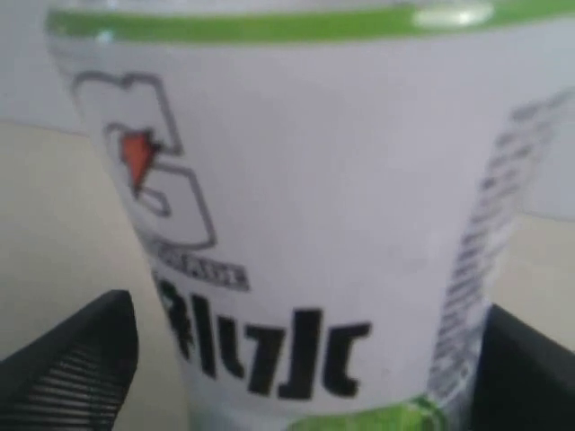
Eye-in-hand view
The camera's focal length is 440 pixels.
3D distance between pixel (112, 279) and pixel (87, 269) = 0.021 metres
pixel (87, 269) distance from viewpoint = 0.262 metres
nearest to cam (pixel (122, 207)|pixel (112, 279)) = Pixel (112, 279)
